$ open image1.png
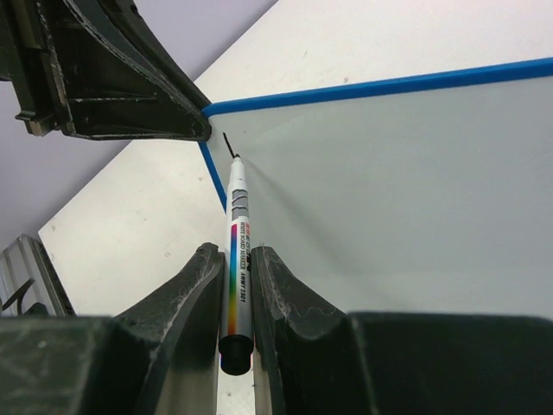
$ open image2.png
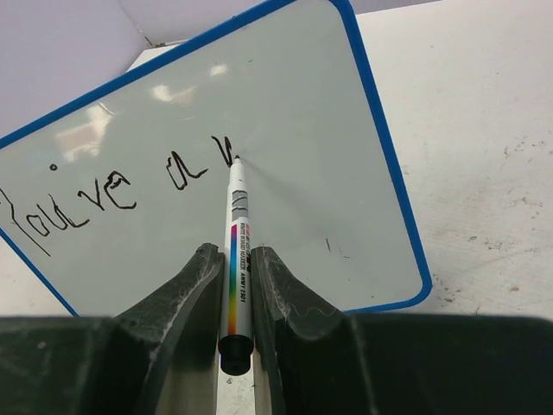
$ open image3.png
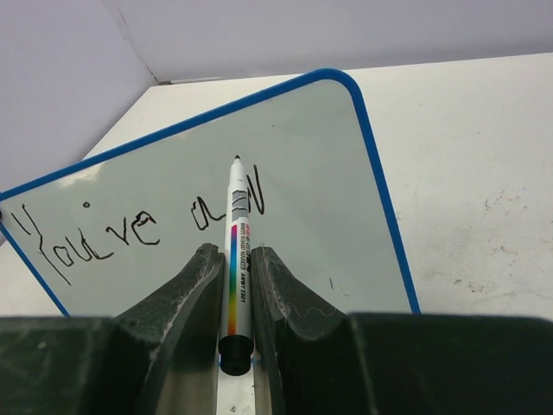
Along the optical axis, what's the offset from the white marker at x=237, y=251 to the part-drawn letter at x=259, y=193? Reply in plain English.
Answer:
Along the optical axis, the part-drawn letter at x=259, y=193 is offset behind the white marker at x=237, y=251 by 11.4 centimeters.
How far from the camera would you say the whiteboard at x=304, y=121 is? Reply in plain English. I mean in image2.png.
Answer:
Seen from the camera, the whiteboard at x=304, y=121 lies at a depth of 20.5 centimeters.
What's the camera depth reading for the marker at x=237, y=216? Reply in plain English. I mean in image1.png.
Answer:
From the lens, the marker at x=237, y=216 is about 15.8 centimeters away.
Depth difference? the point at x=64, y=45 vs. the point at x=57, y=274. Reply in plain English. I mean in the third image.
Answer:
Relative to the camera, the point at x=64, y=45 is deeper than the point at x=57, y=274 by 44.3 centimeters.
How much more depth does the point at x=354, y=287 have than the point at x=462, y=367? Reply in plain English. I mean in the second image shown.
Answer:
From the camera, the point at x=354, y=287 is more distant than the point at x=462, y=367 by 23.1 centimeters.
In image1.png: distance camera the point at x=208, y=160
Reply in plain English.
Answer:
The distance between the lens and the point at x=208, y=160 is 23.1 centimeters.
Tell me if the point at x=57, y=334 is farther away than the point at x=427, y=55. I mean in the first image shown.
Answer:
No.
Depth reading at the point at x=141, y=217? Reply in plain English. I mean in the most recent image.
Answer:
Measured from the camera, the point at x=141, y=217 is 27.2 centimeters away.
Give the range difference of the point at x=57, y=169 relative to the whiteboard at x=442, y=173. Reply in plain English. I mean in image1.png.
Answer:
Subtracting the depth of the whiteboard at x=442, y=173 from that of the point at x=57, y=169 gives 44.0 centimeters.
